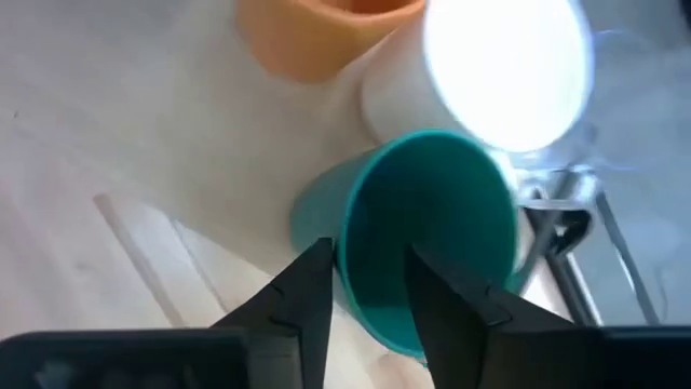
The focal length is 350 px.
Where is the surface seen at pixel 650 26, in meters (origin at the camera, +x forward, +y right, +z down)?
(0.507, 0.448, -0.244)

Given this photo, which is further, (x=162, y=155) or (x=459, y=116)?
(x=162, y=155)

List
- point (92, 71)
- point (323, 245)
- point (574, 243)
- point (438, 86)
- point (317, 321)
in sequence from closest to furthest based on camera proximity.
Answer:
point (317, 321), point (323, 245), point (438, 86), point (92, 71), point (574, 243)

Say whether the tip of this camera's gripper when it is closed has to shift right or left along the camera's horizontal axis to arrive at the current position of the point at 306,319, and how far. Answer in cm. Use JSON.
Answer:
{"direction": "left", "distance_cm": 1.7}

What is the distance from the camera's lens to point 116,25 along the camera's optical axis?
7.11 inches

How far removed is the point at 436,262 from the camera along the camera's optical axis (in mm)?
88

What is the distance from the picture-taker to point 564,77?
15.6 centimetres

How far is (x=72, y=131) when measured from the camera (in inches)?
6.93

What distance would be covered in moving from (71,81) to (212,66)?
2.70 inches

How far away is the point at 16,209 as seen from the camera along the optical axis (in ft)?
0.928

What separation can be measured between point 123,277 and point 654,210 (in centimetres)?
67.6

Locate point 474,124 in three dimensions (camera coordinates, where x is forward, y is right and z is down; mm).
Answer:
(140, 52, -28)

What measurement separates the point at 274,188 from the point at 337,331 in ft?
0.717

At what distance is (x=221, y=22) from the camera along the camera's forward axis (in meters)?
0.196

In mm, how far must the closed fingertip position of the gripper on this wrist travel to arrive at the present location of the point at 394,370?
330

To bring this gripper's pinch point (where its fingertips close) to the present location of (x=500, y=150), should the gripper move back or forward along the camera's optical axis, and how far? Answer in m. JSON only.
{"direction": "forward", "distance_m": 0.037}

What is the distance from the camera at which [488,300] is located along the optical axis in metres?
0.068

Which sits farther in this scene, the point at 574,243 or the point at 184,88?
the point at 574,243

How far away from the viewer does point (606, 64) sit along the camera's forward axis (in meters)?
0.477

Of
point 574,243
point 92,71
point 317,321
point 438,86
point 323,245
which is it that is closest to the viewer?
point 317,321

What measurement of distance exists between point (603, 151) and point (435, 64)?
0.464m

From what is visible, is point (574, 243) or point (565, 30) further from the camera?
point (574, 243)

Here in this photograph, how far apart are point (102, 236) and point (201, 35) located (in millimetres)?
210

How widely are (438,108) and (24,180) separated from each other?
1.095 feet

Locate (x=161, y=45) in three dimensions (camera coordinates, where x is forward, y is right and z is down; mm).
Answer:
(187, -98, -79)

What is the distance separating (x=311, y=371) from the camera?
6.6 cm

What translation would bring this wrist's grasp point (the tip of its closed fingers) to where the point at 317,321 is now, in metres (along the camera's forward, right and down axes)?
(-0.038, -0.016, 0.007)
